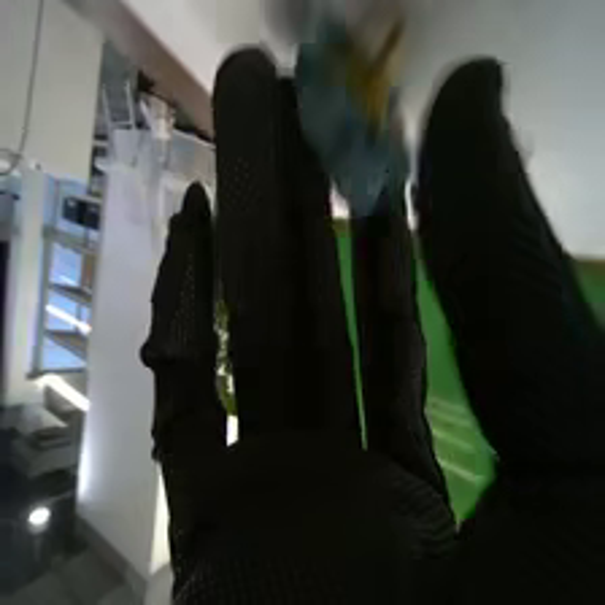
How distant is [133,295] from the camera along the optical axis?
2.802 metres

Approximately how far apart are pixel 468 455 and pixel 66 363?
15.802 ft

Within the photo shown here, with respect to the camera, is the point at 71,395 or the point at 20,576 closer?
the point at 20,576

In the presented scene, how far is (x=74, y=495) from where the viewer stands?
316.5 cm

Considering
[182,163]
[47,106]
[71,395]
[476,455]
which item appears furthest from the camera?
[71,395]

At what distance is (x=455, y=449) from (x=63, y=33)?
229.2 cm

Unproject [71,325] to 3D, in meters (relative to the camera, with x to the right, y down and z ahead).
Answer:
(-3.146, 0.191, 4.068)

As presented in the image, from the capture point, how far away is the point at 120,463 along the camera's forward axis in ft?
9.102

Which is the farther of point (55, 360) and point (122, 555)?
point (55, 360)

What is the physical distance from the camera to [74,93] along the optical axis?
69.18 inches

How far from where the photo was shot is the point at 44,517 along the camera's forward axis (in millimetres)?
2978

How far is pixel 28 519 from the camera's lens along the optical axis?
2.888 meters

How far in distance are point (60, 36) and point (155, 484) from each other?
6.472 feet

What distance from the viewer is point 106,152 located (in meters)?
2.884

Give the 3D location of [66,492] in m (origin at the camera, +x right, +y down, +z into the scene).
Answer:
(-2.493, 1.130, 3.150)

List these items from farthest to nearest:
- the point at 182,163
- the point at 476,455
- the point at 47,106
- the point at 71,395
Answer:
1. the point at 71,395
2. the point at 182,163
3. the point at 47,106
4. the point at 476,455

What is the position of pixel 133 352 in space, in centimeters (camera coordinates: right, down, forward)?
(-157.1, 26.9, 277.6)

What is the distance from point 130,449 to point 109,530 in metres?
0.489

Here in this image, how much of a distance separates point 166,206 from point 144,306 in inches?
22.77

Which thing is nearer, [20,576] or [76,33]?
[76,33]

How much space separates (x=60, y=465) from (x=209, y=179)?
2.763m

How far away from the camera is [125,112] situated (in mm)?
2727

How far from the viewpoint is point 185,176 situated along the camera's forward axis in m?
2.525
